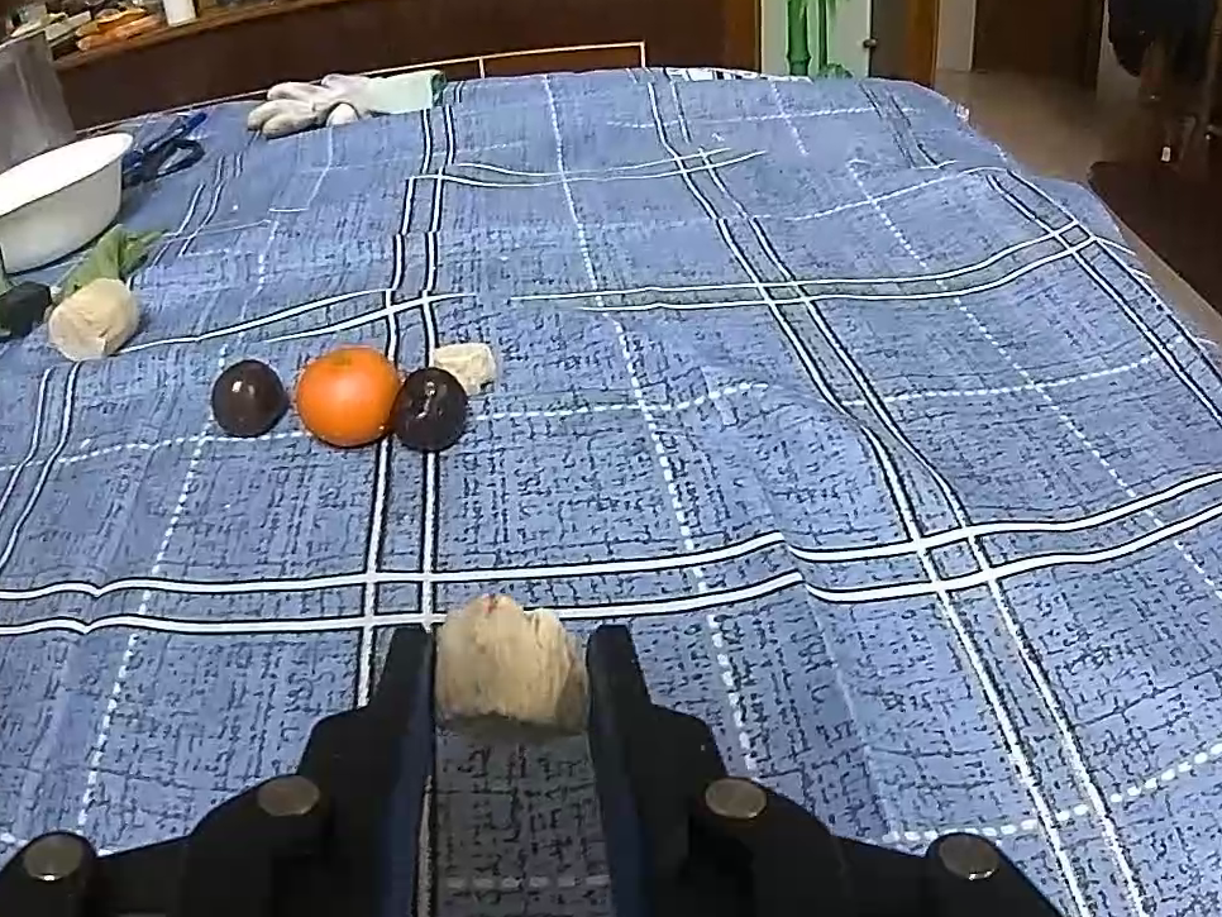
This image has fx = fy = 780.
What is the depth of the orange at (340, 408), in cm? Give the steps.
Actual size ≈ 3.3 cm
Edge pixels: (329, 443), (360, 347)
Size in the image = √((360 - 329)² + (443 - 347)²) = 101 px
Distance from the camera = focal length × actual size / size in the image = 780 × 3.3 / 101 = 25.5 cm
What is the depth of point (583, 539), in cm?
21.6
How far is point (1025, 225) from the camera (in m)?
0.303
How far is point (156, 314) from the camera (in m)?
0.352
